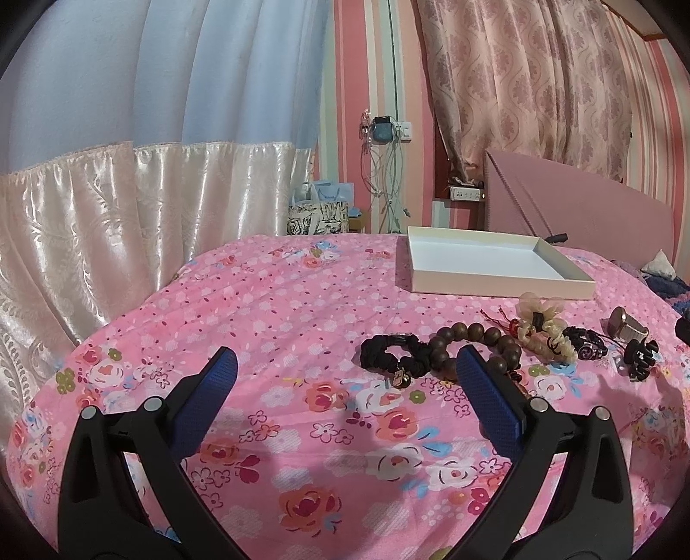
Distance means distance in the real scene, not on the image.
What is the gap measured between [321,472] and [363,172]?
1.183 m

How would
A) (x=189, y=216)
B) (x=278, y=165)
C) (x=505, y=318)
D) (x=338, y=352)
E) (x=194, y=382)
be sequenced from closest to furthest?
(x=194, y=382) → (x=338, y=352) → (x=505, y=318) → (x=189, y=216) → (x=278, y=165)

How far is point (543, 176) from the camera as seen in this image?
94.8 cm

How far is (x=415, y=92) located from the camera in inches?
38.00

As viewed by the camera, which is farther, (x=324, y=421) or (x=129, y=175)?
(x=129, y=175)

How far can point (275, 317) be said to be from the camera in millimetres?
299

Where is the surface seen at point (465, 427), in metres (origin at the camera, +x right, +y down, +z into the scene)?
(0.088, 0.112, 0.158)

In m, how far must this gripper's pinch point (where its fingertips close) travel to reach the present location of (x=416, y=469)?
0.099

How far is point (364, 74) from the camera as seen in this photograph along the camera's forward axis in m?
0.959

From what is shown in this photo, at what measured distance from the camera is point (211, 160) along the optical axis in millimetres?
462

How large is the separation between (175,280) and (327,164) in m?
0.944

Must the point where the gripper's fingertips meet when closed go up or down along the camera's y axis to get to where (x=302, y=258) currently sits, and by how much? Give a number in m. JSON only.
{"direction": "up", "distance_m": 0.063}

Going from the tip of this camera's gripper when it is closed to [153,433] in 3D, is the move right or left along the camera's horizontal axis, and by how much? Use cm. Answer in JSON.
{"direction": "left", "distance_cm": 5.1}

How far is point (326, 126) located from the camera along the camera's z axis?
1.083 meters

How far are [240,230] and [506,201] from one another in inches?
41.80

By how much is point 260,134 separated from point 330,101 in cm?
63.1

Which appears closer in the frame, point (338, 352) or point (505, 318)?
point (338, 352)

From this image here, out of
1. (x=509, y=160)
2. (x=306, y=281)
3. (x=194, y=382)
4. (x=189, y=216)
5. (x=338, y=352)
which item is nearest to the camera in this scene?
(x=194, y=382)

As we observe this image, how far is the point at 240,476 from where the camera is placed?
0.125 metres

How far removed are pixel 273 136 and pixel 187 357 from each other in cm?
60.2

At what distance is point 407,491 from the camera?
0.117 m

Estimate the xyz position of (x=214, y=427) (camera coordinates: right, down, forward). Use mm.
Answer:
(-98, 115, 160)

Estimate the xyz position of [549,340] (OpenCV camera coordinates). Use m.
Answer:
(0.209, 0.067, 0.208)

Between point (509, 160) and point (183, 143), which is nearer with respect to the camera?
point (183, 143)

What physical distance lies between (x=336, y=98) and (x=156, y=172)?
990 millimetres

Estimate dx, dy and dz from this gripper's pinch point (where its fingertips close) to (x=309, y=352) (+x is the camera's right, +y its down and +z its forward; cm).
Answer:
(-3.4, 4.0, 11.8)

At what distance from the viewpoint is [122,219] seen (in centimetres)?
26.1
